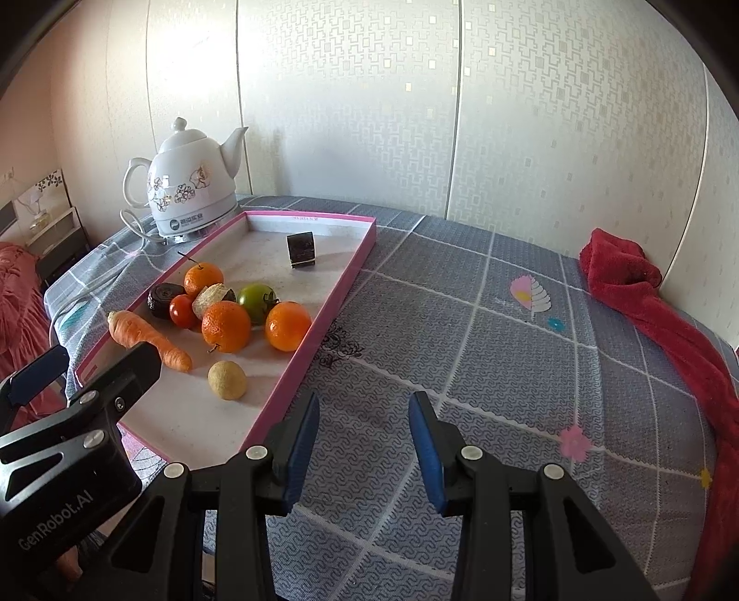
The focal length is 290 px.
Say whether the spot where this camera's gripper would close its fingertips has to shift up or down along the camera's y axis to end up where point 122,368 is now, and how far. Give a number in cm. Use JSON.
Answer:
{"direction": "up", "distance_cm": 1.9}

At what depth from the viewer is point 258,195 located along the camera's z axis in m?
0.484

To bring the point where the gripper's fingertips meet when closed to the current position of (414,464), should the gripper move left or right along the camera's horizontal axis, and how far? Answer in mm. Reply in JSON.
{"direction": "right", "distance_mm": 28}

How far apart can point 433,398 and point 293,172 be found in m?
0.448

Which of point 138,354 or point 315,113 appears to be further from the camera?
point 315,113

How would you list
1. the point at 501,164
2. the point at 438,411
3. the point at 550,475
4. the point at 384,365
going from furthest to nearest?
the point at 501,164 > the point at 384,365 > the point at 438,411 > the point at 550,475

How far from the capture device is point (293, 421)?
9.3 centimetres

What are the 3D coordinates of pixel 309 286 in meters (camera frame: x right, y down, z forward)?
(-0.050, -0.034, 0.261)

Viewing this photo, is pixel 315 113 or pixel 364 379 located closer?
pixel 364 379

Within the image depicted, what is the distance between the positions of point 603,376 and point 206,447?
30.8 centimetres

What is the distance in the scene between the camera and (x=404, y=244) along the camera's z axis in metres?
0.321

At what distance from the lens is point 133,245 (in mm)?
379

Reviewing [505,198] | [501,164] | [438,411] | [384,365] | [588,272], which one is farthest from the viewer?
[505,198]

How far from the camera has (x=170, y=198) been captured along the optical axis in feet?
1.016

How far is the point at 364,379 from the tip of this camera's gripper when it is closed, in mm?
58

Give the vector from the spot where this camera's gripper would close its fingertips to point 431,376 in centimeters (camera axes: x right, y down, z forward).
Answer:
(4.5, 0.0, 6.0)

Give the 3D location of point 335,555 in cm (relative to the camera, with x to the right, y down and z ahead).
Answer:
(-1.4, 11.6, 10.6)

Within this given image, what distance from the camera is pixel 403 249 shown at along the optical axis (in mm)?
312

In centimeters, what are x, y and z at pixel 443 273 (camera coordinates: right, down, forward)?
(8.2, -5.0, 27.9)

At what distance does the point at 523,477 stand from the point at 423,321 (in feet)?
0.560

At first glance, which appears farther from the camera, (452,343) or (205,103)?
(205,103)

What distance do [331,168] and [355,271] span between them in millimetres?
258

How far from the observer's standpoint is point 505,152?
0.290 meters

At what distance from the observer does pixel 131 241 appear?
38.9 cm

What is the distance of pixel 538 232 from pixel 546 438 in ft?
1.013

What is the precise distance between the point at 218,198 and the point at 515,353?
0.431 meters

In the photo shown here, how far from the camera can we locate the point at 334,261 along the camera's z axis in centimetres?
29.2
